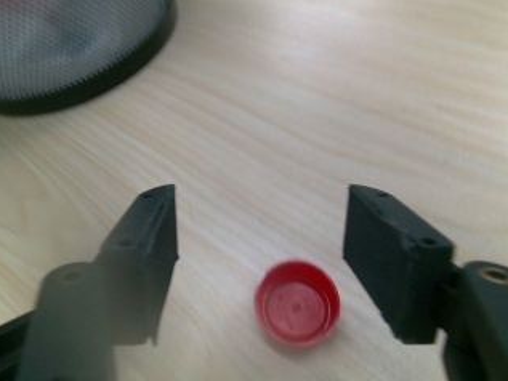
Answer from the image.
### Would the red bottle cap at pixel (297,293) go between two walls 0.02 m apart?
no

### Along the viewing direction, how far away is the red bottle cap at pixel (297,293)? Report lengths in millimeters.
approx. 148 mm

